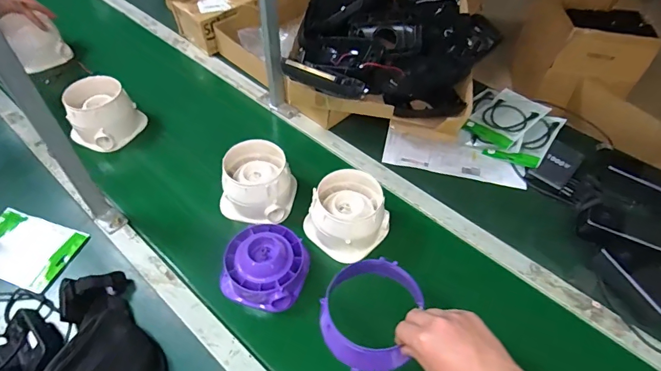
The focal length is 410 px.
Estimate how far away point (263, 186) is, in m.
0.738
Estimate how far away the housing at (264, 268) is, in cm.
69.4
